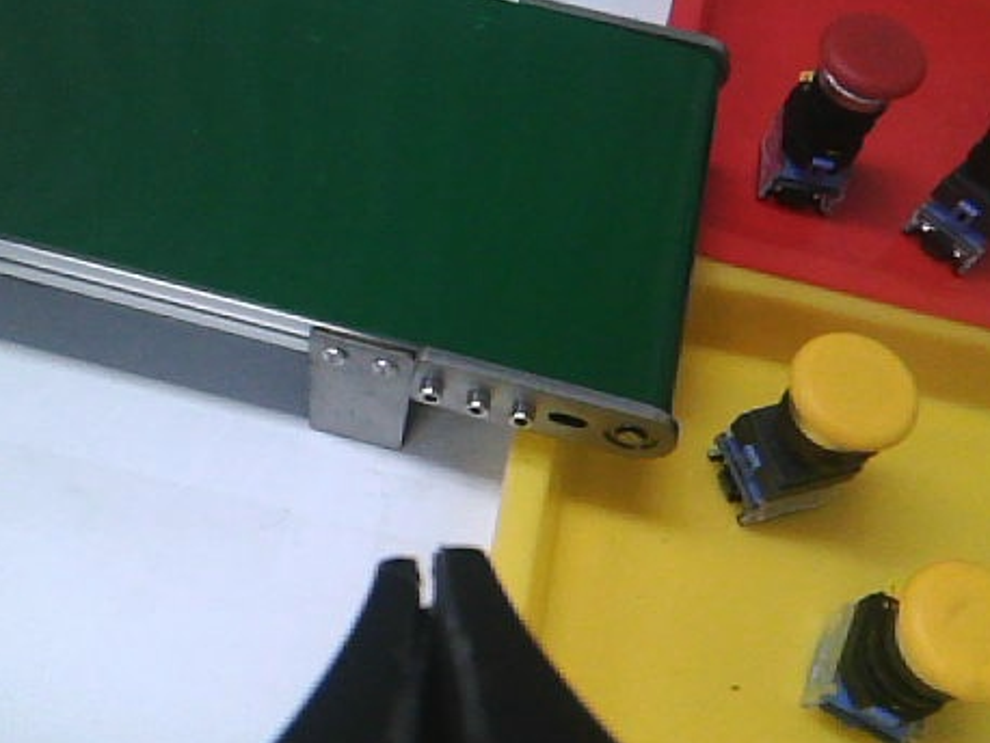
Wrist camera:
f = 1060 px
[request] Width of the red cap at (x=872, y=57) please. Use mm. No need to be exact. Return JSON.
[reply] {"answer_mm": 37}
[request] How far do you reckon the red cap at (x=872, y=57) is from the yellow tray at (x=679, y=614) in mm? No need to be exact. Return JSON.
[reply] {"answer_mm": 205}
[request] What distance separates the yellow tray at (x=679, y=614) from the camera in mm? No need to be exact. Return JSON.
[reply] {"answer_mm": 351}
[request] Estimate the distance between the camera and the red cap at (x=872, y=57). Use mm. No need to be exact. Return JSON.
[reply] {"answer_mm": 376}
